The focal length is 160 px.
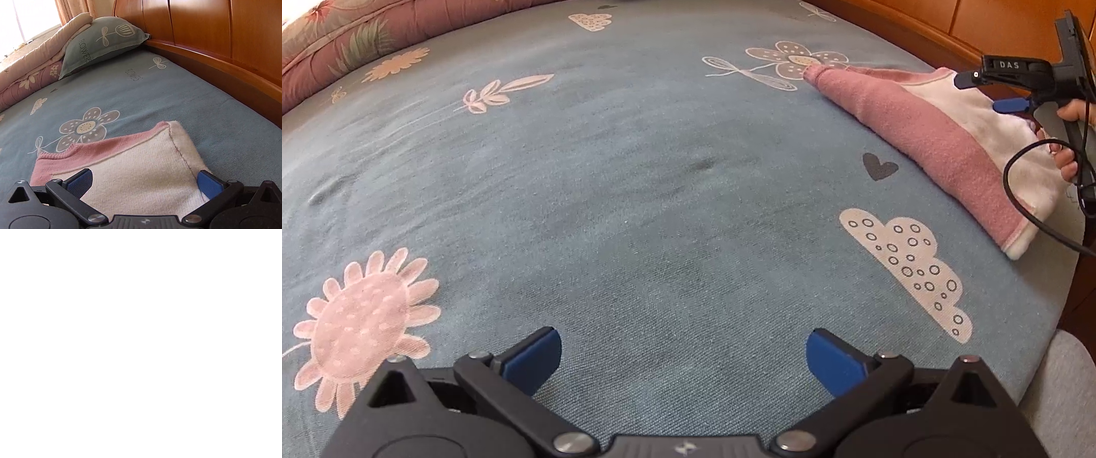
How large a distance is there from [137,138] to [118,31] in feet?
2.092

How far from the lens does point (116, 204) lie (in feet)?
0.457

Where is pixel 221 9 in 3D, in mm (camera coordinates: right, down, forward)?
(165, -228, 266)

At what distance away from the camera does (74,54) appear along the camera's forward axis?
667mm

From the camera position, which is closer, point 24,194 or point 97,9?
point 24,194

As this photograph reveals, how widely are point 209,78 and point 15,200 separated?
1.403 ft

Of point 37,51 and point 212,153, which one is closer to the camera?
point 212,153

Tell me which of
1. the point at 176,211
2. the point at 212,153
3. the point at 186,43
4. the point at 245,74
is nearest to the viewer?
the point at 176,211

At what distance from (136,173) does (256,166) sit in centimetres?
15.9

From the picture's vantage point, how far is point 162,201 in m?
0.128

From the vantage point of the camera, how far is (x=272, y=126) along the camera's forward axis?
0.217 m

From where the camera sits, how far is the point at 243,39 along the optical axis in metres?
0.247

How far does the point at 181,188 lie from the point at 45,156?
0.228 metres

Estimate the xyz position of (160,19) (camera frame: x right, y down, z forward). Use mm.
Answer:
(68, -360, 543)

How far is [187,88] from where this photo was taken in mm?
378

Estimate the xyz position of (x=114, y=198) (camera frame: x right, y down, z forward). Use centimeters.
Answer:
(-2.7, 8.2, 14.6)

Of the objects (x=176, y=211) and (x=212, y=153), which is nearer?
(x=176, y=211)

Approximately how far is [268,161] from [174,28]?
467 mm

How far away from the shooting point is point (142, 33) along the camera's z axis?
0.699 meters

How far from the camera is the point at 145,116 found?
32.2cm

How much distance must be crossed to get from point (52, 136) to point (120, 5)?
1.119 m

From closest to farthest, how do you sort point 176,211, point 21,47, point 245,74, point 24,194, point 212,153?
point 24,194, point 176,211, point 212,153, point 245,74, point 21,47

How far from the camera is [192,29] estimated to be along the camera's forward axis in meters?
0.394
